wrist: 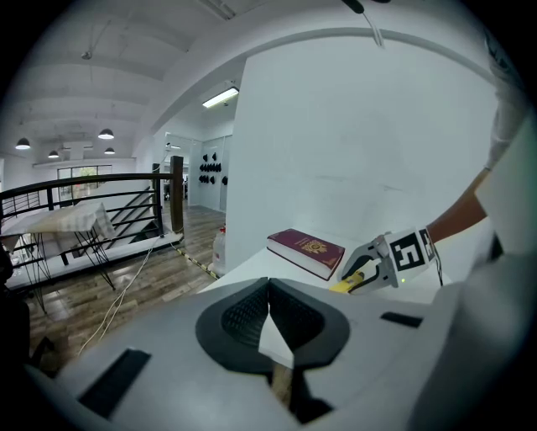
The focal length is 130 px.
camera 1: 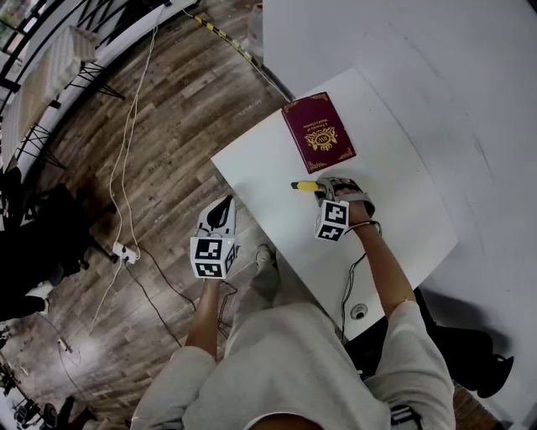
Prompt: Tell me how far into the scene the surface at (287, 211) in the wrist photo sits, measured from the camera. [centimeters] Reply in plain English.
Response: Along the camera's viewing axis, the surface at (287, 211) in the wrist photo is 73.8 centimetres out.

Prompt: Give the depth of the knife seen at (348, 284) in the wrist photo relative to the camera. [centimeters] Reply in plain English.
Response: As far as I can tell, the knife seen at (348, 284) in the wrist photo is 24.5 centimetres from the camera.

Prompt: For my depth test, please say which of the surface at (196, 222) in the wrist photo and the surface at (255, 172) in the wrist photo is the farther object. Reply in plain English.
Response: For the surface at (196, 222) in the wrist photo versus the surface at (255, 172) in the wrist photo, the deeper object is the surface at (196, 222) in the wrist photo.

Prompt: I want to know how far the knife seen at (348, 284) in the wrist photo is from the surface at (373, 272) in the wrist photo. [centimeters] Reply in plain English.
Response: The estimated distance from the surface at (373, 272) in the wrist photo to the knife seen at (348, 284) in the wrist photo is 16.9 centimetres.

